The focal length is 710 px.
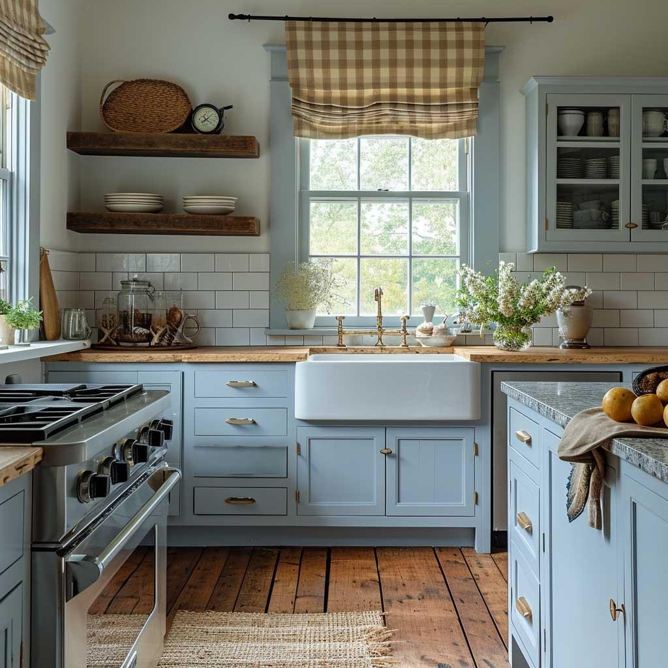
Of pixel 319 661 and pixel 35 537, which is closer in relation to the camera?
pixel 35 537

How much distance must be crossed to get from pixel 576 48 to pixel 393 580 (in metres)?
2.99

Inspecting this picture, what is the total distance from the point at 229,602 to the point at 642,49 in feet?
11.7

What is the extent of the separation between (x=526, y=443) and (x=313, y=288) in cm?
202

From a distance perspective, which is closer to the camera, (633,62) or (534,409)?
(534,409)

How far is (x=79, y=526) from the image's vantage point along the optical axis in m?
1.40

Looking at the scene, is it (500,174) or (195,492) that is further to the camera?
(500,174)

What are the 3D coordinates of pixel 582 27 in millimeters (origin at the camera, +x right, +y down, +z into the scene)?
(1380, -1702, 3932)

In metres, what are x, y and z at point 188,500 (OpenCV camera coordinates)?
(-0.68, 0.78, 3.33)

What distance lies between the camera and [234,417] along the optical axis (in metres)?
3.35

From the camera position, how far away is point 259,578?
3025mm

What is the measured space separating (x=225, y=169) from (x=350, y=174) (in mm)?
703

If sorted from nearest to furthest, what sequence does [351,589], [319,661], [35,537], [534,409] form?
[35,537]
[534,409]
[319,661]
[351,589]

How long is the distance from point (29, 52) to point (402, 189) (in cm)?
201

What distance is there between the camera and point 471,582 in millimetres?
2982

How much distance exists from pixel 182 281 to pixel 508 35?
2.26 meters

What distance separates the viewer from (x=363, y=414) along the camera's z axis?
326cm

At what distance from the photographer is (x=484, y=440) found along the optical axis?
334 cm

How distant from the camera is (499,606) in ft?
8.97

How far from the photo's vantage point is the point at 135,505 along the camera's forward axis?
172 centimetres

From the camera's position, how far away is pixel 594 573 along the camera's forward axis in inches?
58.2

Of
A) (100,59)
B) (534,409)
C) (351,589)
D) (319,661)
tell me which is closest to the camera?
(534,409)

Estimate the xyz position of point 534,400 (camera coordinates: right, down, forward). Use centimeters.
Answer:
(54, 18, 191)
